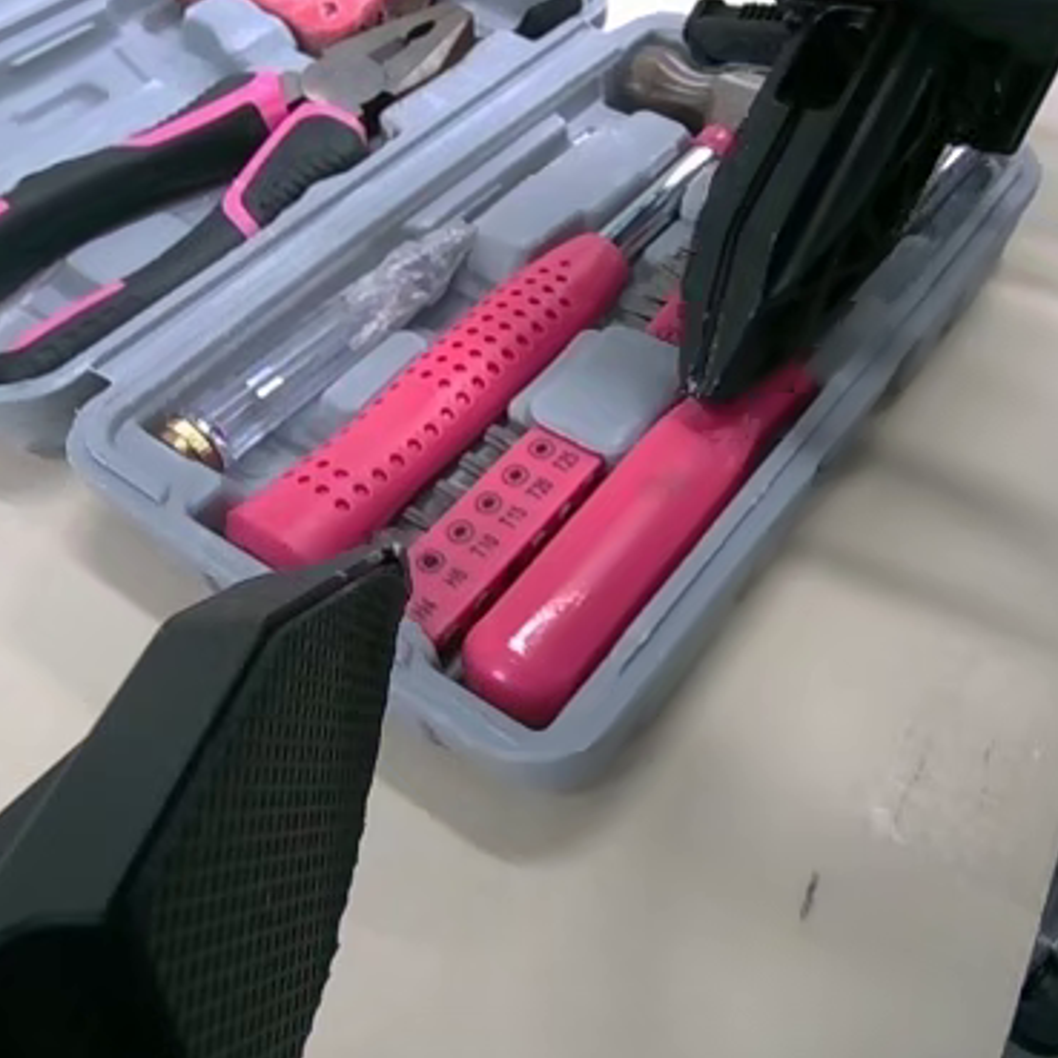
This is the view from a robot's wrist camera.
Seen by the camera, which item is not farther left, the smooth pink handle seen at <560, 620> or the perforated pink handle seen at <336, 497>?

the smooth pink handle

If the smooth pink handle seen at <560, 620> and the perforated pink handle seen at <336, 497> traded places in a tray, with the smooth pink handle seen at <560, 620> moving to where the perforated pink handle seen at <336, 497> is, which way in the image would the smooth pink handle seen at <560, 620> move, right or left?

left

